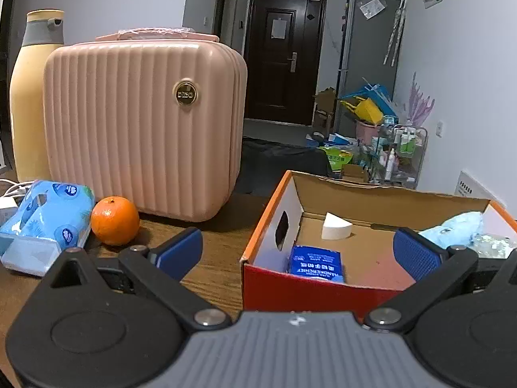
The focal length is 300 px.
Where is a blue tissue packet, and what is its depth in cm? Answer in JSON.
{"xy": [308, 262], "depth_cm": 29.5}
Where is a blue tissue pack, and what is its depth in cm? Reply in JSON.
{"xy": [52, 220], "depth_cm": 23.0}
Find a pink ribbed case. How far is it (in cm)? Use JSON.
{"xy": [121, 135], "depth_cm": 32.9}
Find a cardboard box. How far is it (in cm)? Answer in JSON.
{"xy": [292, 218], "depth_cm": 38.0}
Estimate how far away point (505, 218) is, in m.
0.346
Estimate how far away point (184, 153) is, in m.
0.335
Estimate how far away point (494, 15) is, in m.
1.065
